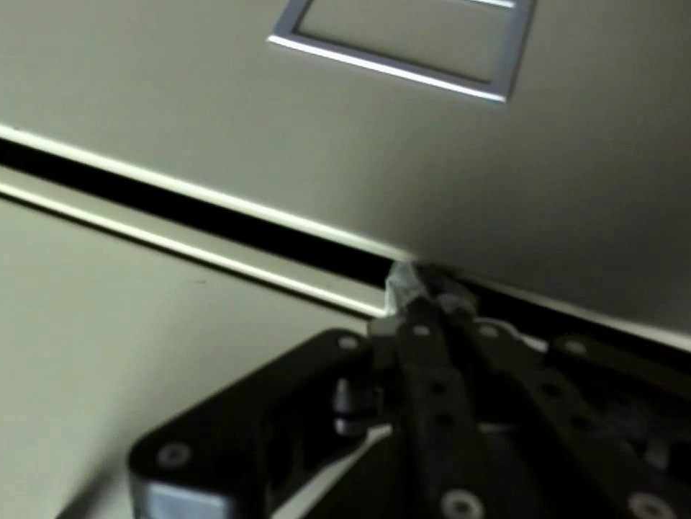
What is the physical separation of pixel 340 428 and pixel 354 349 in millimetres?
19

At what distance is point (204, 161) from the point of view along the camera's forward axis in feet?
0.62

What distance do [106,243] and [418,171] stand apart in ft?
0.39

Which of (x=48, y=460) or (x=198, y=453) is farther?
(x=48, y=460)

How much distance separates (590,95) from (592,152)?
0.03 meters

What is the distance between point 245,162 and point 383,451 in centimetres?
12.8

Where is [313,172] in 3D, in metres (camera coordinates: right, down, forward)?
(-0.012, -0.031, 0.190)

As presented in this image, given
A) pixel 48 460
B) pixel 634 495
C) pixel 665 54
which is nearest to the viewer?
pixel 634 495

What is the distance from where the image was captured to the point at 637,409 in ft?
0.37

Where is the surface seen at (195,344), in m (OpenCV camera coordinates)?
(-0.053, 0.030, 0.183)

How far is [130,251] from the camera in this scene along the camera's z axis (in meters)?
0.20

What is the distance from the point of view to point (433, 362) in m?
0.11

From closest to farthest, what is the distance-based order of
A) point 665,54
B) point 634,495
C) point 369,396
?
1. point 634,495
2. point 369,396
3. point 665,54

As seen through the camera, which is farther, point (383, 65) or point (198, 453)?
point (383, 65)

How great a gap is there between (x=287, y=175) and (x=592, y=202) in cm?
10.8

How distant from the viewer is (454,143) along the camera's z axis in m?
0.20

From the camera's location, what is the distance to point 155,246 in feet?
0.65

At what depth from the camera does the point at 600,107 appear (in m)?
0.21

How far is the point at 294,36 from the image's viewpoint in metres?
0.21

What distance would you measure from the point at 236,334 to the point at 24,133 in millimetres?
109

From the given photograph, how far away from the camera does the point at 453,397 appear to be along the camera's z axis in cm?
9.6

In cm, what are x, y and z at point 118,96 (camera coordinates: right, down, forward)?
(-8.7, -6.2, 19.8)

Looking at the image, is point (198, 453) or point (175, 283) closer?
point (198, 453)
